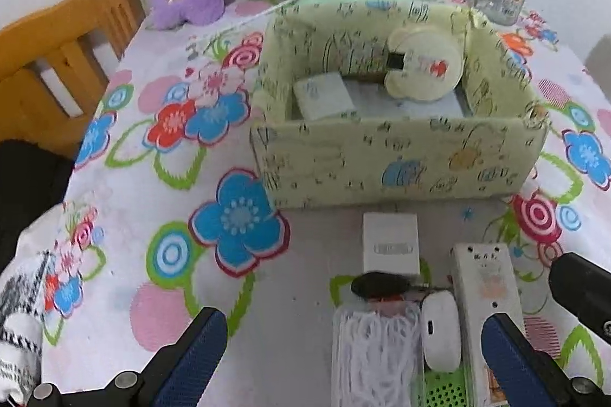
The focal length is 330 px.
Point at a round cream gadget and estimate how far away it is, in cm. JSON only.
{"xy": [422, 65], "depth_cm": 28.4}
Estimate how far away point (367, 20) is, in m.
0.258
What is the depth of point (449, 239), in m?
0.257
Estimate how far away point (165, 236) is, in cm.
24.9
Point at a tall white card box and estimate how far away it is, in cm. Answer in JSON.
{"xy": [484, 281], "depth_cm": 22.0}
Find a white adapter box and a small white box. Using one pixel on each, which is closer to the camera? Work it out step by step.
White adapter box: at (391, 244), depth ≈ 22.9 cm
Small white box: at (325, 98), depth ≈ 27.4 cm
Comparison: 22.9 < 27.4
Closer: white adapter box
